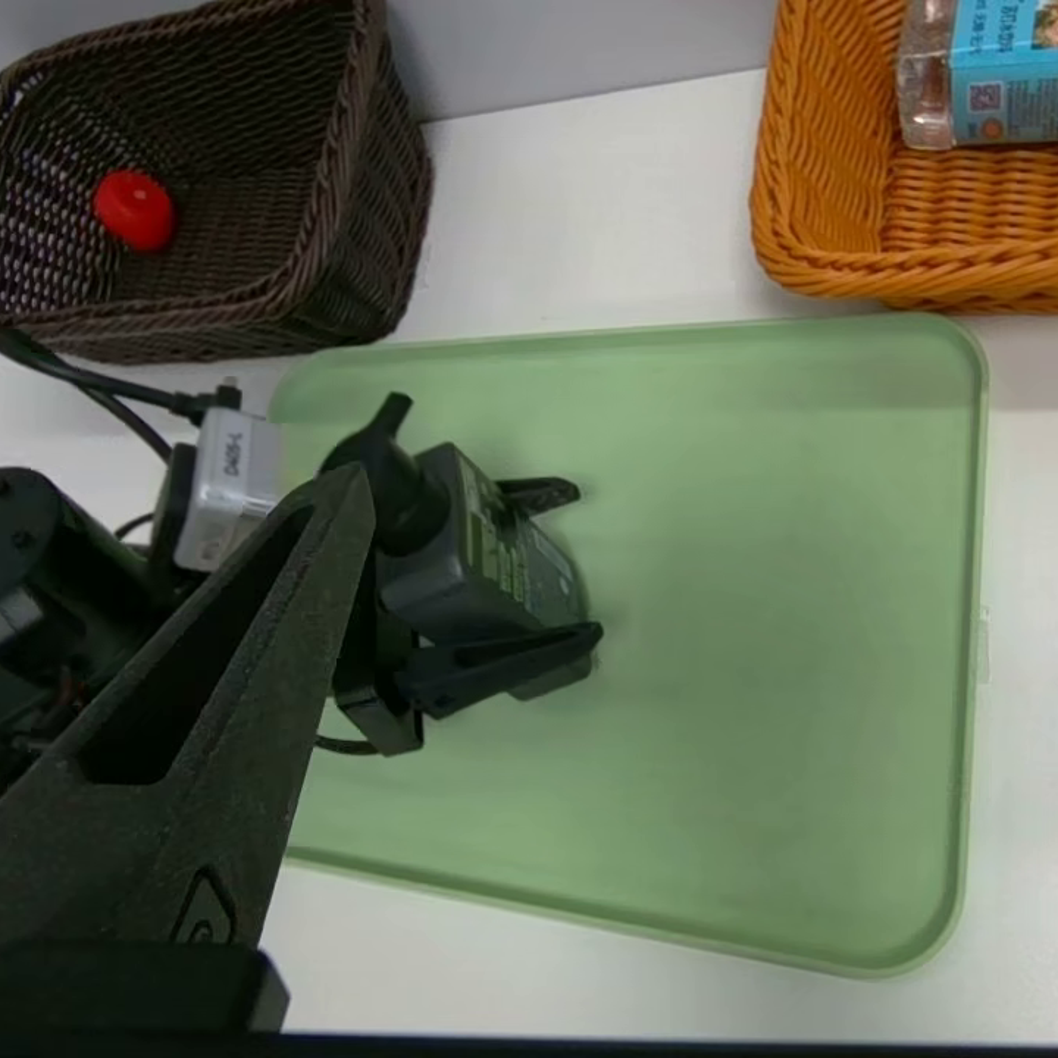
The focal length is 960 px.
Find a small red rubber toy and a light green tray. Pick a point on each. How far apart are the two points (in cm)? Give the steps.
Small red rubber toy: at (135, 215), depth ≈ 59.7 cm
Light green tray: at (704, 803), depth ≈ 38.6 cm
Difference in the image plane ≈ 46.5 cm
Depth difference = 59.7 - 38.6 = 21.1 cm
Distance = sqrt(difference in the image plane^2 + depth difference^2) = sqrt(46.5^2 + 21.1^2) = 51.1 cm
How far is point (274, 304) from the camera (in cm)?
44.4
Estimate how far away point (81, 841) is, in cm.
6.7
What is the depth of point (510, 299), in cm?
51.8
